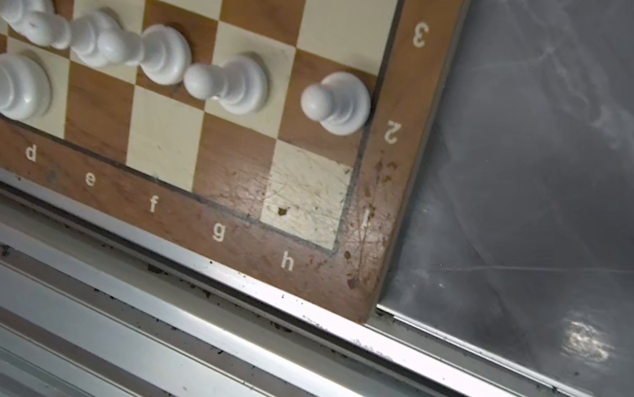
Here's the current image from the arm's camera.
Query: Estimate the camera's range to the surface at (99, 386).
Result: Roughly 0.212 metres.
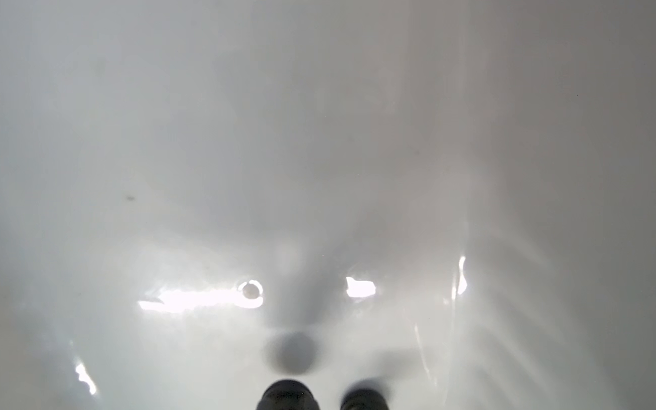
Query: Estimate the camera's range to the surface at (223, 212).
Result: Roughly 0.092 metres.
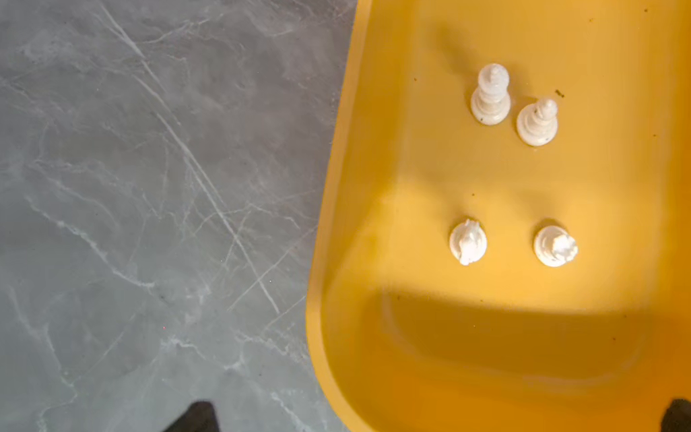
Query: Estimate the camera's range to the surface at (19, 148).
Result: Roughly 0.285 metres.
